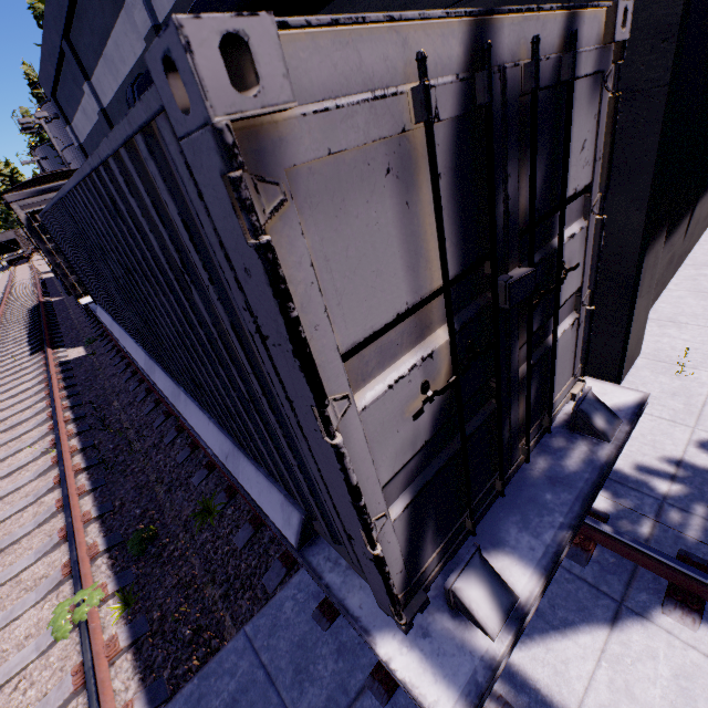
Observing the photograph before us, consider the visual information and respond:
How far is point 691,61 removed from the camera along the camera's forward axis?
3449mm

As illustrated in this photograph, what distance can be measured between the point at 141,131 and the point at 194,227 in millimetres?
323

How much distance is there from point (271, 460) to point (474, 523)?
144cm

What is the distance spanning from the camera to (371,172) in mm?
1107

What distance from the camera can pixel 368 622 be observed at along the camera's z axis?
6.86ft

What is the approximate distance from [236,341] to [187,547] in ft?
14.5

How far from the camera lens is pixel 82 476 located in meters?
6.38

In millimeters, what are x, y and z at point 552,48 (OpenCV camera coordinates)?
(891, -1372, 1588)

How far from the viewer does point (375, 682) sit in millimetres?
2986

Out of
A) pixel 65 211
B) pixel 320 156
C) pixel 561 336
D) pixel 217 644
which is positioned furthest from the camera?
pixel 65 211

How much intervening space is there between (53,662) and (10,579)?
1.79 meters

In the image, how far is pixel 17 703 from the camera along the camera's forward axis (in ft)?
11.7

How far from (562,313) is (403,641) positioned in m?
2.38

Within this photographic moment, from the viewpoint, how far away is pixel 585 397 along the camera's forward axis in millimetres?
2830

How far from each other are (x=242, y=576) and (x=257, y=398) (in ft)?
10.7

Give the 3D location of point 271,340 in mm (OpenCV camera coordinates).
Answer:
(-264, -44, 1133)

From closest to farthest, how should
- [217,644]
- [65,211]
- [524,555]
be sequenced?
[524,555]
[217,644]
[65,211]

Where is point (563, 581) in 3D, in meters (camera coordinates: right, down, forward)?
(1.95, 2.11, 3.29)

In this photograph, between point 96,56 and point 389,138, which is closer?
point 389,138

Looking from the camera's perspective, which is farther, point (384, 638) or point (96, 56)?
point (96, 56)

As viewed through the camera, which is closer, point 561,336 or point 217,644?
point 561,336

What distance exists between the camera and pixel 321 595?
12.1ft

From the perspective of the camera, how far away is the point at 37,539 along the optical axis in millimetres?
5363
